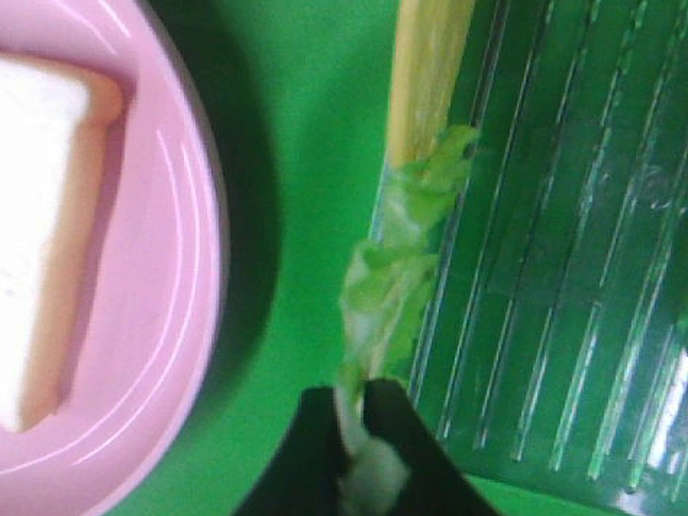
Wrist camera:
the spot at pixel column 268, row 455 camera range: 0.230m.
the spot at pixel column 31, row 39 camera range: 0.207m.
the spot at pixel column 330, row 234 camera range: 0.212m.
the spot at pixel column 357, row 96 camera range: 0.202m.
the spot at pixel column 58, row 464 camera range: 0.232m.
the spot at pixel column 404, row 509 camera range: 0.081m.
